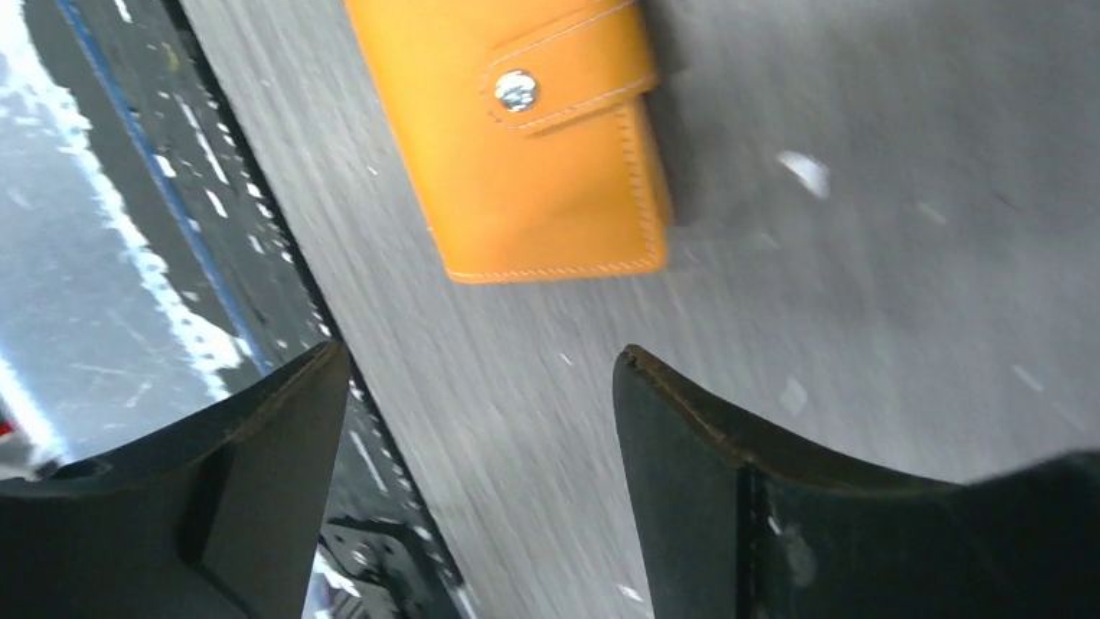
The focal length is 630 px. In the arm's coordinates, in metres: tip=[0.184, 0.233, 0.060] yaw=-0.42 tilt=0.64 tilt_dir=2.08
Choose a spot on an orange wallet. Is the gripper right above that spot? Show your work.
Orange wallet: pixel (502, 38)
Going straight down, the gripper lands at: (541, 292)
Offset right in the picture ≈ -0.010 m
Offset up in the picture ≈ 0.068 m
Picture right, in the arm's axes = (cos(yaw), sin(yaw)) = (cos(-0.42), sin(-0.42)) = (0.913, -0.408)
Picture up, in the arm's axes = (-sin(yaw), cos(yaw)) = (0.408, 0.913)
Move = offset right × picture right + offset up × picture up = -0.010 × (0.913, -0.408) + 0.068 × (0.408, 0.913) = (0.019, 0.066) m
New position = tip + move = (0.184, 0.233) + (0.019, 0.066) = (0.203, 0.299) m
Distance to move = √(0.019² + 0.066²) = 0.069 m
Lined up (within 0.02 m)? 0.069 ≥ 0.02, so no
